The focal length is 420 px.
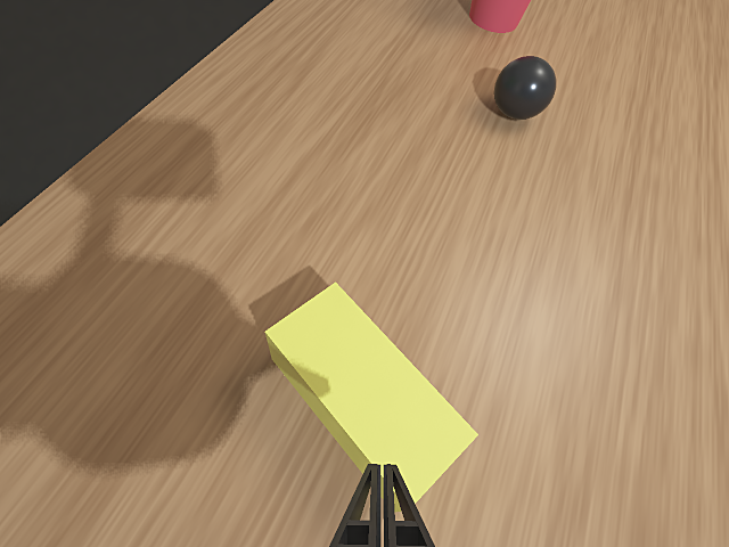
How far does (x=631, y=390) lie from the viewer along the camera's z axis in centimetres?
25.2

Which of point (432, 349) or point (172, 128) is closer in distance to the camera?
point (432, 349)

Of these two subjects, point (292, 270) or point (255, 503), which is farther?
point (292, 270)

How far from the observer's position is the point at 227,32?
1667 mm

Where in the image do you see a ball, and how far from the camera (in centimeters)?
(525,88), 33.4 centimeters

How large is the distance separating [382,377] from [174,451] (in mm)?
111

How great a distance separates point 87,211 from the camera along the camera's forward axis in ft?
0.909

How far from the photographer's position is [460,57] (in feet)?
1.355

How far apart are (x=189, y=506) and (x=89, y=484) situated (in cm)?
4.9

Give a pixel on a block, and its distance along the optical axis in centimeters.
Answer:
(368,391), 19.5 centimeters

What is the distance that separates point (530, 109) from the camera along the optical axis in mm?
345

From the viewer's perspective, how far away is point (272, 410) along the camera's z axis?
22.5cm

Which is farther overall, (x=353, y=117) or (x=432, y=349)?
(x=353, y=117)

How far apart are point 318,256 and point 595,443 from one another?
196mm

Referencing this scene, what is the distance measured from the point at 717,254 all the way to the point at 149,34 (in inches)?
75.36

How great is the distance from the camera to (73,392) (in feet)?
0.719

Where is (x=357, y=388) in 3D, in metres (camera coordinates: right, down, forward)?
(-0.003, 0.053, 0.195)

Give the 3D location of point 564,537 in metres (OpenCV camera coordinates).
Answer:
(0.099, 0.131, 0.208)

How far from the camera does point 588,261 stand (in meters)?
0.299
